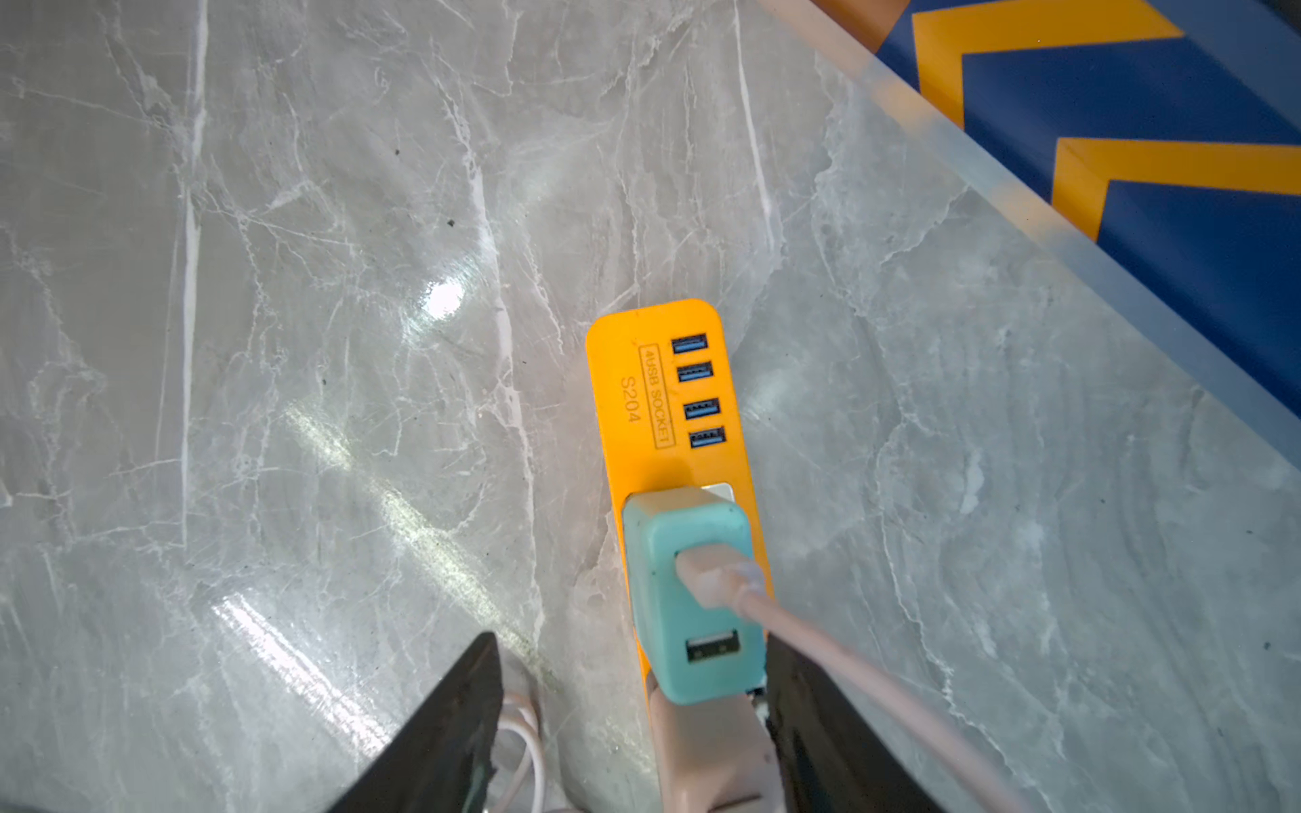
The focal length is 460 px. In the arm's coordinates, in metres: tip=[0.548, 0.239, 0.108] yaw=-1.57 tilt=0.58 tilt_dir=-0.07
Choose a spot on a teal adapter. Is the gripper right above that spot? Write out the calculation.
Teal adapter: pixel (702, 648)
Where the gripper would land: (636, 622)
Error right in the image ~ 0.016 m
Error up in the image ~ -0.005 m
Image right, in the arm's axes = (cos(yaw), sin(yaw)) = (cos(-1.57), sin(-1.57)) = (0.001, -1.000)
Image up, in the arm's axes = (-sin(yaw), cos(yaw)) = (1.000, 0.001)
Move = error right * image right + error up * image up = 0.016 * (0.001, -1.000) + (-0.005) * (1.000, 0.001) = (-0.005, -0.016) m
New position = tip + move = (0.548, 0.239) + (-0.005, -0.016) = (0.543, 0.223) m
Length of the move = sqrt((-0.005)**2 + (-0.016)**2) = 0.017 m
Lined up (within 0.02 m)? 0.017 < 0.02, so yes
